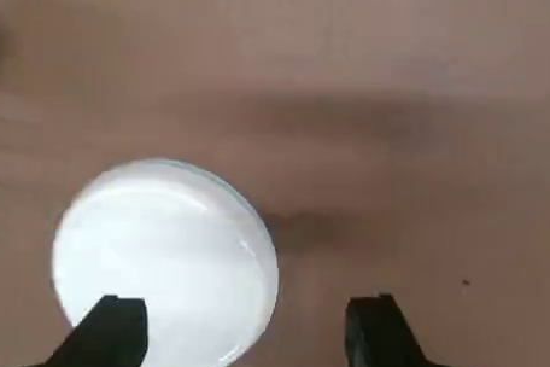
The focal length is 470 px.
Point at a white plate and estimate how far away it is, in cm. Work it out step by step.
Pixel: (158, 231)
Opposite edges: (76, 199), (258, 335)
Apparent size = √((258 - 76)² + (335 - 199)²) = 227 px
Actual size ≈ 17.1 cm
Depth = focal length · actual size / apparent size = 470 · 17.1 / 227 = 35.4 cm
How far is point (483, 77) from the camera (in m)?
0.312
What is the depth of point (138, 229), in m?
0.333
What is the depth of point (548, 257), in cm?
33.0
